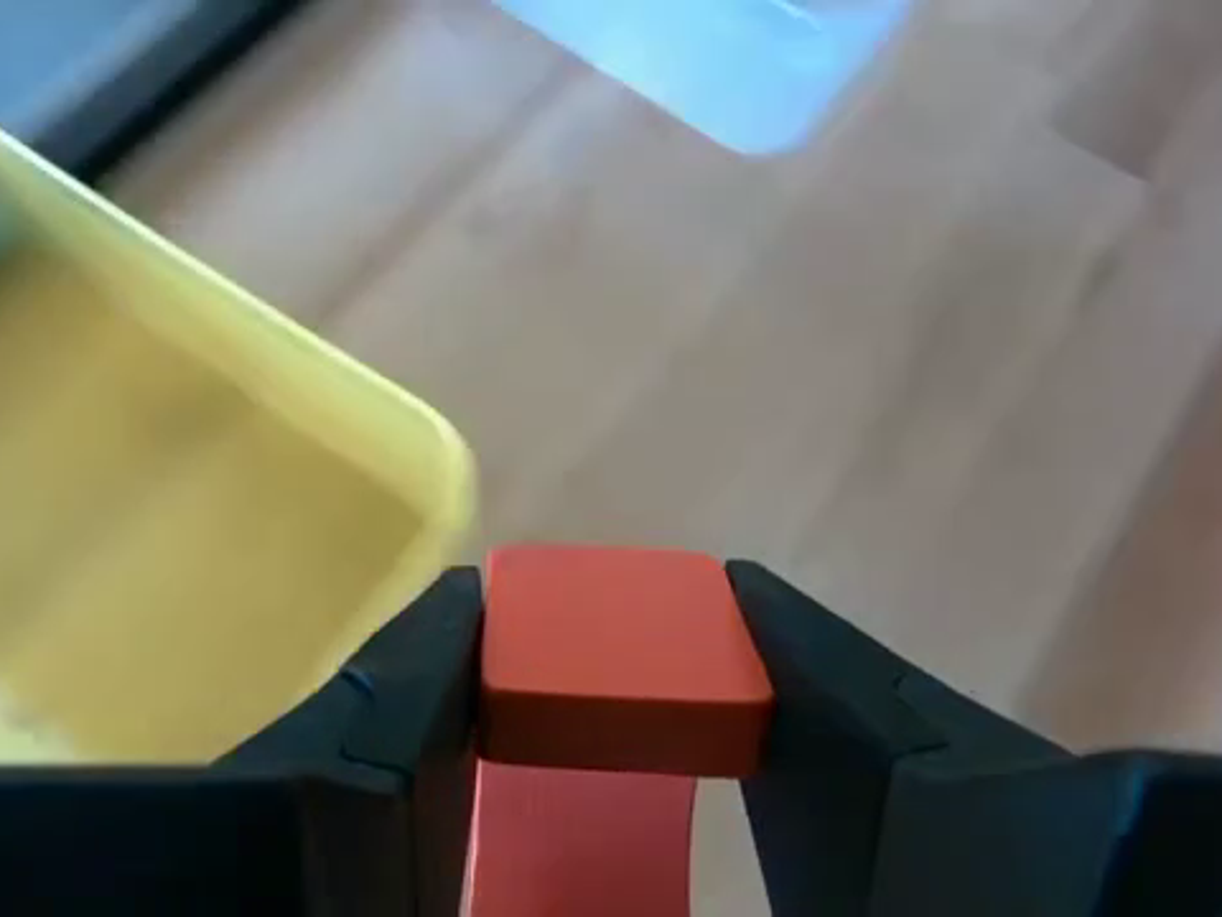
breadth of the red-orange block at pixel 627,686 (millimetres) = 29
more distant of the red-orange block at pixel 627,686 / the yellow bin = yellow bin
